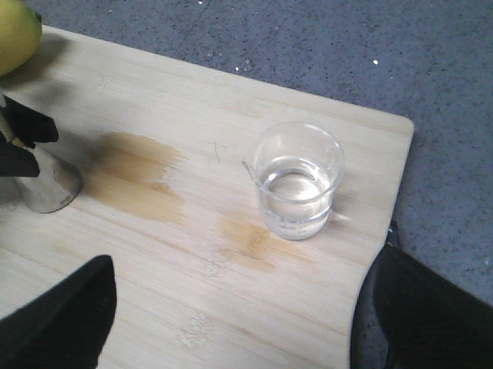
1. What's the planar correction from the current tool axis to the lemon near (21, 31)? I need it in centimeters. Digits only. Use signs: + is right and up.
(-17.7, 7.3)
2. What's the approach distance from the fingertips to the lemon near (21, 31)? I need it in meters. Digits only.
0.224
